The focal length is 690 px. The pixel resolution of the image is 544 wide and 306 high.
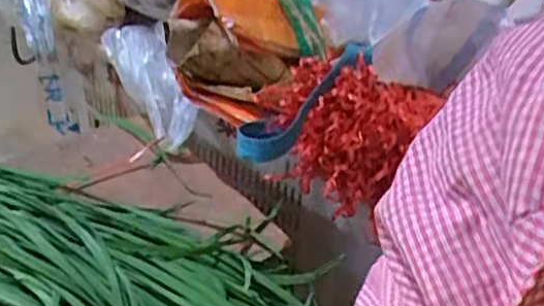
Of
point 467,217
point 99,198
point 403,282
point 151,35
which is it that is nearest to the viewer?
point 467,217

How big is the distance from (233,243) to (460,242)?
1.498 ft

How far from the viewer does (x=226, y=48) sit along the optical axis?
2.432ft

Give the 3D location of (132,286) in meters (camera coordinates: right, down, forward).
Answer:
(-0.129, 0.125, 0.628)

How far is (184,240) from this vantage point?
694 millimetres

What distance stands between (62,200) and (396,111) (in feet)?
1.156

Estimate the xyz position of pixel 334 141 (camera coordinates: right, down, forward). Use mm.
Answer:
(60, -11, 658)

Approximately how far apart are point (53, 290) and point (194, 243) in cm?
14.9

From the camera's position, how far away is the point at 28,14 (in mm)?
882

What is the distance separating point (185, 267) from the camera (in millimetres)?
659

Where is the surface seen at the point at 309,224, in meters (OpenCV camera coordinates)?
(0.048, 0.093, 0.896)

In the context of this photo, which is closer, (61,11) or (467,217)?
(467,217)

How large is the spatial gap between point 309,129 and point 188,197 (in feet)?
0.622

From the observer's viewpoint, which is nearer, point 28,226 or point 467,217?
point 467,217

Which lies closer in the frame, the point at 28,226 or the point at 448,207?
the point at 448,207

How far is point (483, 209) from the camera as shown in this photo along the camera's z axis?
28.4cm

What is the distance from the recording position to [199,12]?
0.760 meters

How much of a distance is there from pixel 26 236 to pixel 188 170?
23.8cm

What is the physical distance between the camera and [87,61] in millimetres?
955

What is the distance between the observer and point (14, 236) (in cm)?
63.9

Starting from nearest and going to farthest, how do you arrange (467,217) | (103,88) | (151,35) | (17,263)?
(467,217)
(17,263)
(151,35)
(103,88)

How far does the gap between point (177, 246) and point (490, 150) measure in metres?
0.445

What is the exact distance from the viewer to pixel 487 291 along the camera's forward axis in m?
0.280
